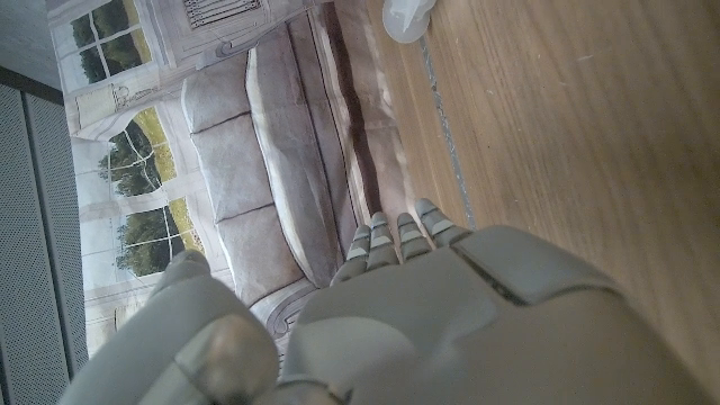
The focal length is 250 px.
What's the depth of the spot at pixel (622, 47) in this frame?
10.4 centimeters.
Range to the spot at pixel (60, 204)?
111.3 centimeters.
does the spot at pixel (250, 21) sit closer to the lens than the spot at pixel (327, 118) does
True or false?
False.
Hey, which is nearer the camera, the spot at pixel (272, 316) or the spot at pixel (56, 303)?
The spot at pixel (272, 316).
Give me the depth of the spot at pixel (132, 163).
62.4 centimeters.
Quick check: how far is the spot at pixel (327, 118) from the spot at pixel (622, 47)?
48.6 centimeters.
